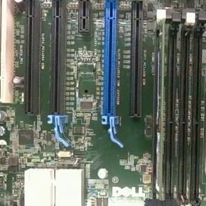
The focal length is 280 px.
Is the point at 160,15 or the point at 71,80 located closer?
the point at 160,15

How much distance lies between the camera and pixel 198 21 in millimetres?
202

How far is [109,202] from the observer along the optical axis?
0.221 metres

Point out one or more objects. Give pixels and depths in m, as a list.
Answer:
- ram [157,104]: 0.219 m

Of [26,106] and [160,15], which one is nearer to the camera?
[160,15]

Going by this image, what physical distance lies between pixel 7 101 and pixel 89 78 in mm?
65

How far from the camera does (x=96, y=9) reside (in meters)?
0.231

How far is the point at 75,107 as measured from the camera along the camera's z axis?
229 millimetres

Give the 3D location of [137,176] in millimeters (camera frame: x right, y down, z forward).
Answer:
(27, 59, 219)

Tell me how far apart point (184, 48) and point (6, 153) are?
6.54 inches

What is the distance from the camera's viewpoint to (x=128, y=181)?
22.0 cm

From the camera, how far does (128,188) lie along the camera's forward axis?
0.220 m

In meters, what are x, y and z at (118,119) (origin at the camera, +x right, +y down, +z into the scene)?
(0.013, 0.013, 0.223)

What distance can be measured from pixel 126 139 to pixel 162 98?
1.74 inches

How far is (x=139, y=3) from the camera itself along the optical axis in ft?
0.712

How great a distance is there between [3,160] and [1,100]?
5.0cm

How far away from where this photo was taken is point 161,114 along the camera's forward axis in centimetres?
21.6
